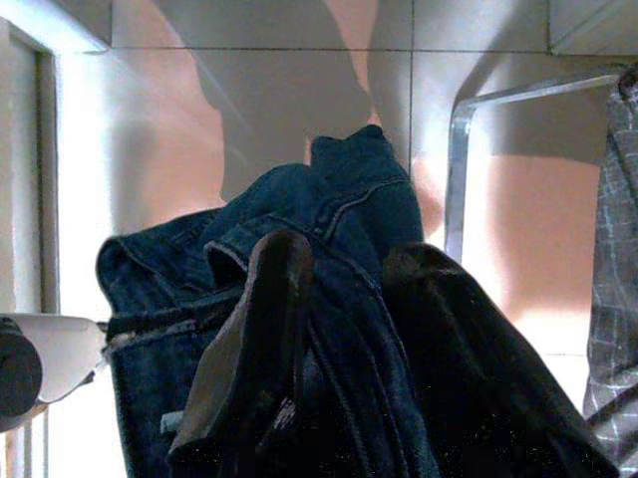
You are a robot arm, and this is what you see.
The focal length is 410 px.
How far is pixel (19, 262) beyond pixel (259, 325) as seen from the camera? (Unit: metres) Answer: 0.546
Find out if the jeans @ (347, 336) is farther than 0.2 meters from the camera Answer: Nope.
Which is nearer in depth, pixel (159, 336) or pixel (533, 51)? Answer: pixel (159, 336)
